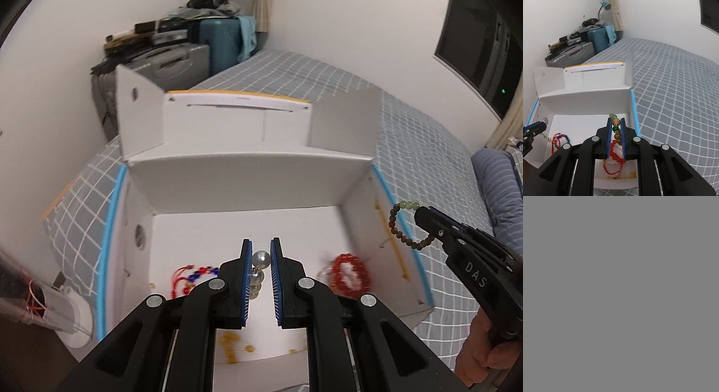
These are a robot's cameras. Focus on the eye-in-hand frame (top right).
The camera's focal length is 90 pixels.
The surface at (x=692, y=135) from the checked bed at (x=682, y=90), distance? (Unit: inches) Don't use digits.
ten inches
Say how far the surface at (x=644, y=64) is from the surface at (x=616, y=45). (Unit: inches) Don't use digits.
nineteen inches
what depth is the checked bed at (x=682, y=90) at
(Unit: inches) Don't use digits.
sixteen inches
